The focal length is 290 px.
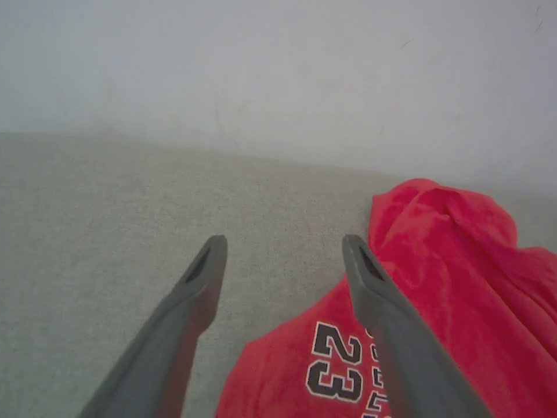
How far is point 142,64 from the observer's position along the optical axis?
38.0 cm

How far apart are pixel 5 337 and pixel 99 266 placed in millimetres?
60

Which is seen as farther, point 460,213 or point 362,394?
point 460,213

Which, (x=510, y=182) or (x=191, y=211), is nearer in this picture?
(x=191, y=211)

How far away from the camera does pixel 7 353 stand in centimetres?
15.8

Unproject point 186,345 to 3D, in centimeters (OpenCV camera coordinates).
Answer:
(-2.2, 3.3, 7.0)

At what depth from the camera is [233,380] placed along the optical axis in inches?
6.39

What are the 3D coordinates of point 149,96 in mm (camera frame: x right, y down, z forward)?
(-186, -162, 414)

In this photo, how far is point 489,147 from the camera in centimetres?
49.5

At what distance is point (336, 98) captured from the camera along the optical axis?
1.379ft

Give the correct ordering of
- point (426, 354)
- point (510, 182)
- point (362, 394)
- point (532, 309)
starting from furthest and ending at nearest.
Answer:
point (510, 182), point (532, 309), point (362, 394), point (426, 354)

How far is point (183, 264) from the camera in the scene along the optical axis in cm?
21.3

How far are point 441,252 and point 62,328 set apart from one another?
269mm

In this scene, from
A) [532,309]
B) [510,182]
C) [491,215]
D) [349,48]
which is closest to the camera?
[532,309]

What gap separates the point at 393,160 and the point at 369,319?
484 millimetres

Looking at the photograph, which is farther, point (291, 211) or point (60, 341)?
point (291, 211)

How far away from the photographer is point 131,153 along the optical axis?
0.30 m

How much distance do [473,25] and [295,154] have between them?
0.31m

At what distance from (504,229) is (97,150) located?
1.278 feet

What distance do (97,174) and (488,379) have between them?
13.83 inches

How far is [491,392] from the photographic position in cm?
17.3

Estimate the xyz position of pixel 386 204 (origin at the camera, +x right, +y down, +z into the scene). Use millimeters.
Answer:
(103, -4, 269)

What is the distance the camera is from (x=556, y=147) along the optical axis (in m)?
0.49
